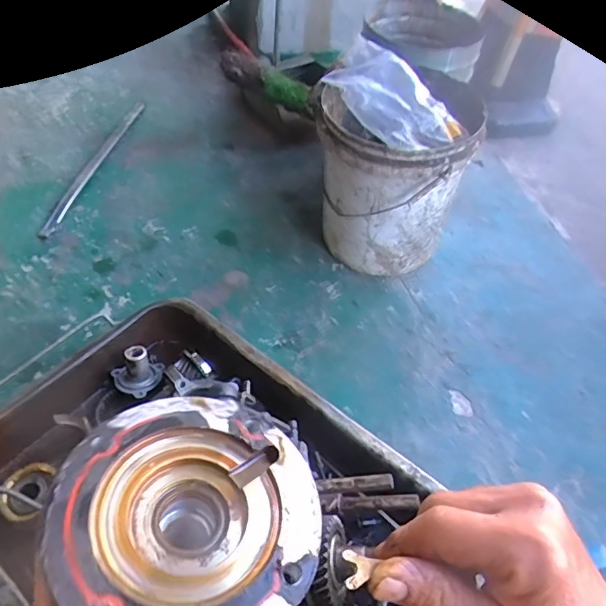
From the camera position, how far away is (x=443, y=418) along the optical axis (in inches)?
32.75

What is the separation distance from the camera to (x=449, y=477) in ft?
2.57

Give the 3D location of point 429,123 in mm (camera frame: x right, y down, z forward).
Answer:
(207, -293, 815)

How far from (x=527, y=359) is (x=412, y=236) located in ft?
1.01

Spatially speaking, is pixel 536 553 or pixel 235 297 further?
pixel 235 297

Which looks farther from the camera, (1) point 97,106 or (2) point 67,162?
(1) point 97,106

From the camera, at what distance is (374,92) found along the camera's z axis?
33.73 inches

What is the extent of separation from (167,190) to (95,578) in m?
1.08

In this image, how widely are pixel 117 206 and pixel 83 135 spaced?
30.6cm

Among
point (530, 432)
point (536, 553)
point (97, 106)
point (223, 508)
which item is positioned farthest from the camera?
point (97, 106)

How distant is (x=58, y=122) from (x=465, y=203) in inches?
41.35

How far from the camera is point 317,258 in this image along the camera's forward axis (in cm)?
105.8

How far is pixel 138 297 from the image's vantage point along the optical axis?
0.95m

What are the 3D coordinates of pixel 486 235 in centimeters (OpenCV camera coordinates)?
(38.6, -14.1, 104.6)

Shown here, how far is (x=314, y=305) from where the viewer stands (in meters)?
0.98

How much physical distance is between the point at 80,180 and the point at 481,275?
90.1 centimetres

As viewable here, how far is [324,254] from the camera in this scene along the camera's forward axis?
3.499 ft

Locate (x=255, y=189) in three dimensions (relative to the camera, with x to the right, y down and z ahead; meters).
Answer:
(-0.117, -0.277, 1.220)

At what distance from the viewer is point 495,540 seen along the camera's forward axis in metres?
0.21

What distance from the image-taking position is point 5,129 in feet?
4.19

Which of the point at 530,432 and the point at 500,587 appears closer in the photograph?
the point at 500,587

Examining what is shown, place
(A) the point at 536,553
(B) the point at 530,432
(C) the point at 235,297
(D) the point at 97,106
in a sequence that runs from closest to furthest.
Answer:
(A) the point at 536,553 → (B) the point at 530,432 → (C) the point at 235,297 → (D) the point at 97,106
